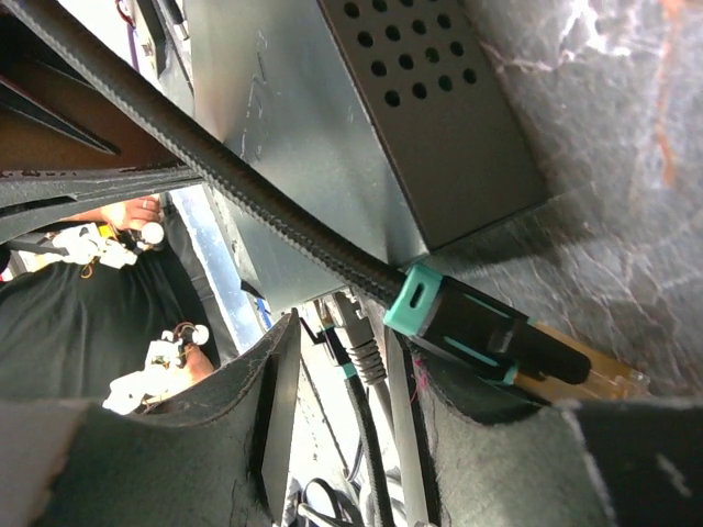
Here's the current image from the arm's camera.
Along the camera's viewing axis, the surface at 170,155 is 158 mm out.
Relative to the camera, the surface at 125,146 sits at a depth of 153 mm.
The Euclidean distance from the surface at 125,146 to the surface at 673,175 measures 160 mm.
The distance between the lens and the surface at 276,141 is 111 mm.
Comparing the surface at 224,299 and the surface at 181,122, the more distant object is the surface at 224,299.
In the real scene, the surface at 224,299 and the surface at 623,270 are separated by 646 mm, point to point.
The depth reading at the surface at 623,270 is 68 mm.
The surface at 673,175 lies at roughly 56 mm from the camera.
